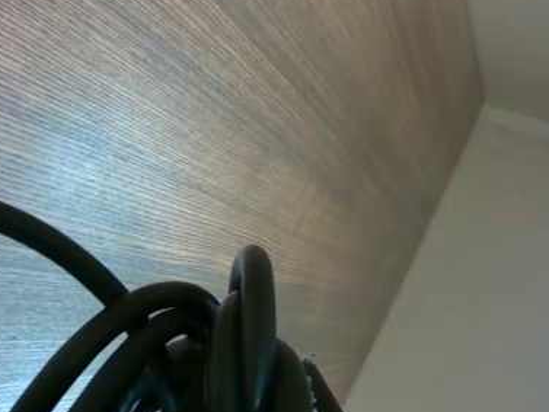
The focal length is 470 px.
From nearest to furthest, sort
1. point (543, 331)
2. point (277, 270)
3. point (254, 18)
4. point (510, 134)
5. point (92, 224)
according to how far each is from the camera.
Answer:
point (92, 224), point (254, 18), point (277, 270), point (543, 331), point (510, 134)

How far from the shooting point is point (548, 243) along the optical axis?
30.04 inches

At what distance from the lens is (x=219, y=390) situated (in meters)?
0.075

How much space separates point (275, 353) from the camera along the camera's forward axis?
87 millimetres

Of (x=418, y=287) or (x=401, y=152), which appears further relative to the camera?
(x=418, y=287)

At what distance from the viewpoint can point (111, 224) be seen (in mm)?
262

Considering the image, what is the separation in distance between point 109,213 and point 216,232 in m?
0.100

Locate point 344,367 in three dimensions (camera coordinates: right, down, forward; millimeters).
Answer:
(111, 258, 749)

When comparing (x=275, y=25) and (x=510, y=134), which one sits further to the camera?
(x=510, y=134)

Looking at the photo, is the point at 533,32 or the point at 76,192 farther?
the point at 533,32

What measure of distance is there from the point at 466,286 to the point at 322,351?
12.40 inches

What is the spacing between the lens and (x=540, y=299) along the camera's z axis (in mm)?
750

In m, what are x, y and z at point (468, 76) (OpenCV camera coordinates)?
(0.281, -0.188, 0.700)

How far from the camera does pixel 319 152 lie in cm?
42.7

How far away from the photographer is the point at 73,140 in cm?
22.4

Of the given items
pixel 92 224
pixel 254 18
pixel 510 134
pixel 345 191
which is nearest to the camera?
pixel 92 224

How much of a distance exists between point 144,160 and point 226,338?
0.648ft

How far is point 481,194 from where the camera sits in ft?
2.711

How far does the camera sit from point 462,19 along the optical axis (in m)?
0.594

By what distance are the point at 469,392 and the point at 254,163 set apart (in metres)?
0.625

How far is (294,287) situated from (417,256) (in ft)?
1.397

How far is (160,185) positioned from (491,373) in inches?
27.12

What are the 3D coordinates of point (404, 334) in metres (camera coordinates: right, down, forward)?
(0.226, 0.225, 0.829)
